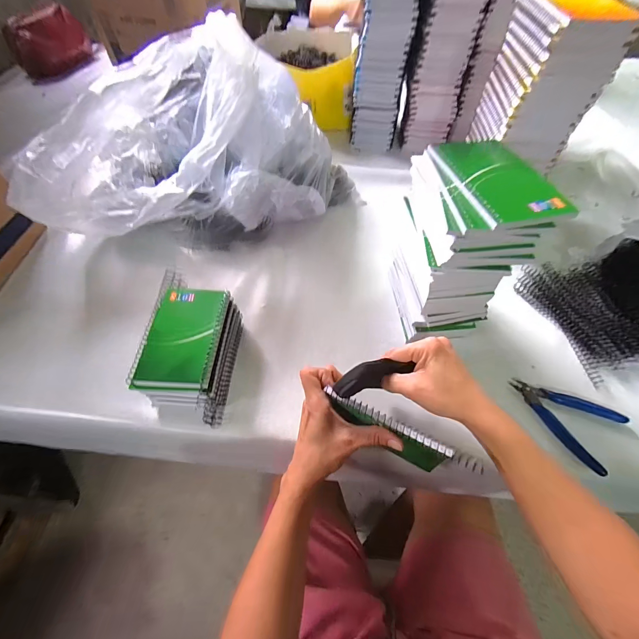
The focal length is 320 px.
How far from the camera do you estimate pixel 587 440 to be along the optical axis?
1.204 feet

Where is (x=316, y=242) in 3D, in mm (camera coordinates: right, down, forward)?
(-6, -129, 539)

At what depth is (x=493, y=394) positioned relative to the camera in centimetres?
39.4

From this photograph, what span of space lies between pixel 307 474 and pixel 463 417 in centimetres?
15.4

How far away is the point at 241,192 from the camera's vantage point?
50.7 cm

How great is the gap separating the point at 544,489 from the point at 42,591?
1.295 metres

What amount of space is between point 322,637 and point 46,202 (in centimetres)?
63.4

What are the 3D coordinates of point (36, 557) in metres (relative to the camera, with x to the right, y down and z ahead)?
(-0.808, 0.679, 0.866)

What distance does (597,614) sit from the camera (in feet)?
0.733

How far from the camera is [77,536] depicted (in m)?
0.943

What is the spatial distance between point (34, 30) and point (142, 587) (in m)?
1.579

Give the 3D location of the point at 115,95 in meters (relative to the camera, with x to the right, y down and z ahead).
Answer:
(-0.289, -0.316, 0.453)

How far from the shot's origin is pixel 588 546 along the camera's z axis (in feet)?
0.755

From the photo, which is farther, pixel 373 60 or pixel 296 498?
pixel 373 60

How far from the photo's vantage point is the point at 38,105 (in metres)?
0.861

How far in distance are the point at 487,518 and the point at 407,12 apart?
2.815 ft

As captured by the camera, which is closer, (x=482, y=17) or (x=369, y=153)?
(x=482, y=17)

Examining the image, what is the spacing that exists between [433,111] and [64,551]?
1509 mm

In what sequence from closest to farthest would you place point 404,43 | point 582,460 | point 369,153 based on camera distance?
point 582,460 → point 404,43 → point 369,153

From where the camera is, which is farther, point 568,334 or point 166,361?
point 568,334

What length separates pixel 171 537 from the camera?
0.946m

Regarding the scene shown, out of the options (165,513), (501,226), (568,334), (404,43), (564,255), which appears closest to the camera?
(501,226)

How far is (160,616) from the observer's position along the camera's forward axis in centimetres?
85.4
